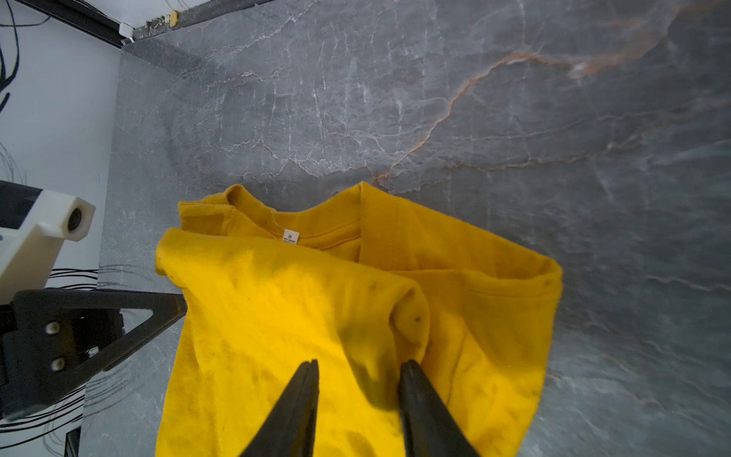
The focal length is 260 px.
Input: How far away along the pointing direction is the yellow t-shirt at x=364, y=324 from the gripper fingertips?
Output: Roughly 0.5 in.
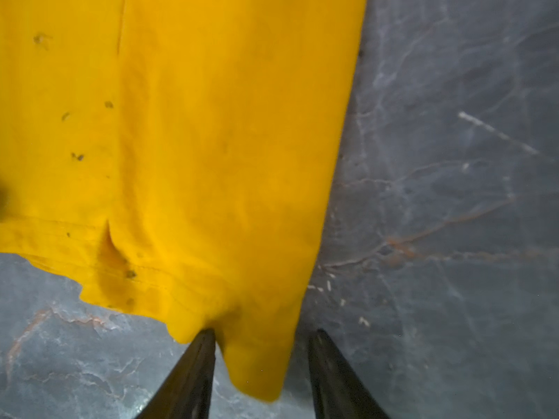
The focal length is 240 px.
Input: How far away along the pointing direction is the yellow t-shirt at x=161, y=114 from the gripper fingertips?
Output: Roughly 1.4 in.
